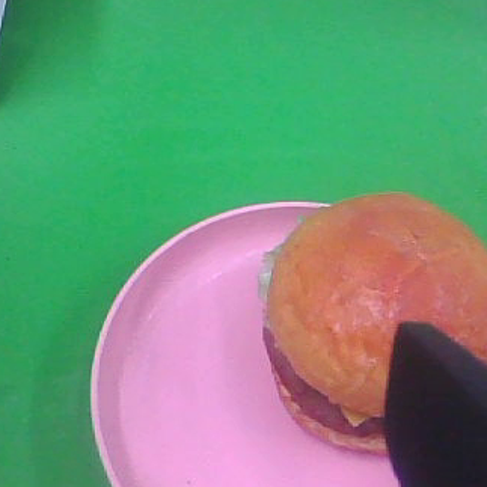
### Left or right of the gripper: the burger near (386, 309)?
Right

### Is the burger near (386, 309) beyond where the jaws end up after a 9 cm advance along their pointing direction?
Yes

